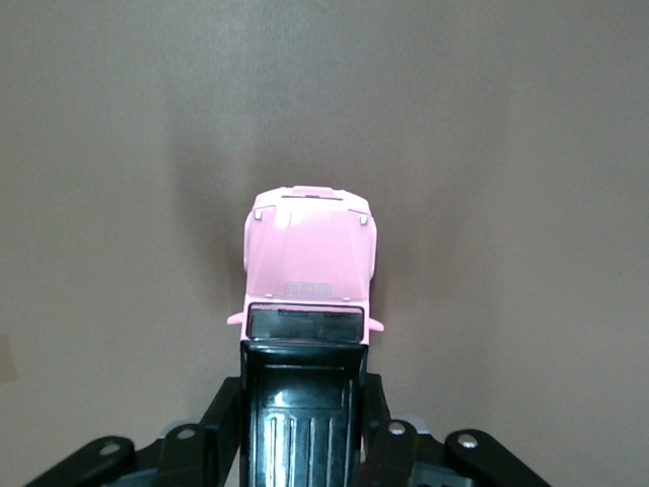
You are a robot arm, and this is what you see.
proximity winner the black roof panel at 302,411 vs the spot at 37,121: black roof panel at 302,411
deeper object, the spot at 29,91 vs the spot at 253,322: spot at 29,91
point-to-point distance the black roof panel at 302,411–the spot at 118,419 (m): 0.105
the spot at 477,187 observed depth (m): 0.172
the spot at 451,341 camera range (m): 0.183
